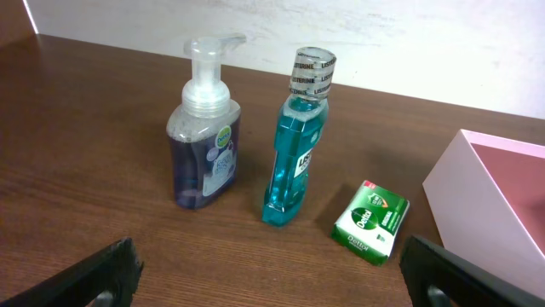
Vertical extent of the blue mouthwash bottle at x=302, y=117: 175 millimetres
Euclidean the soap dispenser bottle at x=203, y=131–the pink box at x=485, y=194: 267 millimetres
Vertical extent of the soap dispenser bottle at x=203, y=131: 166 millimetres
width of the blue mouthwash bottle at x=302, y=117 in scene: 35 millimetres
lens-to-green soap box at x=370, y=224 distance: 276 millimetres
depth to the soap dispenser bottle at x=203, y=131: 237 millimetres
